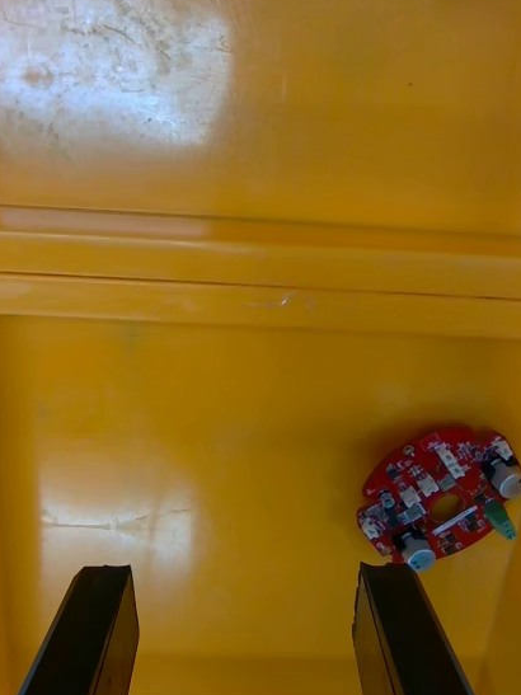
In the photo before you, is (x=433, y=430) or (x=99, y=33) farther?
(x=433, y=430)

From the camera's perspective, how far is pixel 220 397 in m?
0.261

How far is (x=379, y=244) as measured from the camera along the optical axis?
20.2 centimetres

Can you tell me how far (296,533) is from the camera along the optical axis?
28.8cm

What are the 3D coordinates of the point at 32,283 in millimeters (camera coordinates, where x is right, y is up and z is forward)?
(-82, 23, 177)

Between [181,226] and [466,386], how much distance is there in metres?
0.169

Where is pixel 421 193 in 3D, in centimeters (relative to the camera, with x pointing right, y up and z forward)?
(7.6, 7.2, 23.6)

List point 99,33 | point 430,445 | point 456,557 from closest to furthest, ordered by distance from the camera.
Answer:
point 99,33 → point 430,445 → point 456,557

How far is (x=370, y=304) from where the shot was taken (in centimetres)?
18.4

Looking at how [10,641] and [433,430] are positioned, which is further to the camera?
[10,641]

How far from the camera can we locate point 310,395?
0.863 feet

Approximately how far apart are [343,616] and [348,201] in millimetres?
246

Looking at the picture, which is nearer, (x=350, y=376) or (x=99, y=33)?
(x=99, y=33)

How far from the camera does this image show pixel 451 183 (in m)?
0.235

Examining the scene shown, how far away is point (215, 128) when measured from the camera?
0.732 feet

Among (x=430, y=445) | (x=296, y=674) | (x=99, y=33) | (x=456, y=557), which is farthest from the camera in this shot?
(x=296, y=674)

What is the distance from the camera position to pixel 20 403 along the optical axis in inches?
10.13

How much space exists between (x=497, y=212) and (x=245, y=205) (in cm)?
12.1

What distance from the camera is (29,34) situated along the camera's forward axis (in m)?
0.208

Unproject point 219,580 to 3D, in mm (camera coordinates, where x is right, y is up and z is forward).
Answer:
(-25, -138, 295)

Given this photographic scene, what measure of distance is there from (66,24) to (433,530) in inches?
12.23

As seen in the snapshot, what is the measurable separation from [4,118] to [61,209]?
4.5 cm

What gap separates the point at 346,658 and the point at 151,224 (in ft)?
0.952
